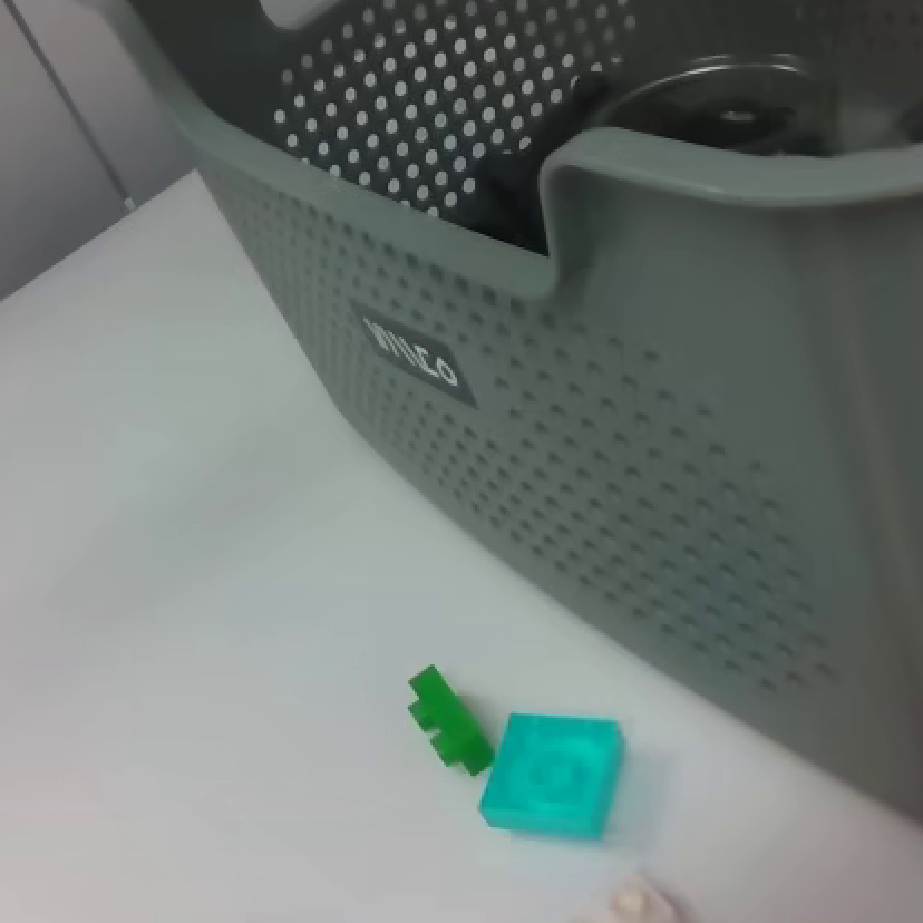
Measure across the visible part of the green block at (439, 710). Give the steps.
Actual span ≈ 3.4 cm
Endpoints: (416, 677), (482, 772)
Span in pixels = sqrt((482 - 416)^2 + (772 - 677)^2) = 116 px
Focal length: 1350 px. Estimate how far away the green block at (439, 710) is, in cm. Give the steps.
Distance from the camera = focal length * actual span / span in pixels = 1350 * 3.4 / 116 = 39.6 cm
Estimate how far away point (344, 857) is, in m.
0.384
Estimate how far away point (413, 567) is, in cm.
45.8
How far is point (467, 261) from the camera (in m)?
0.280
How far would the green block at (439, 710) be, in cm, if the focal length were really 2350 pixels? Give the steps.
Distance from the camera = focal length * actual span / span in pixels = 2350 * 3.4 / 116 = 68.9 cm
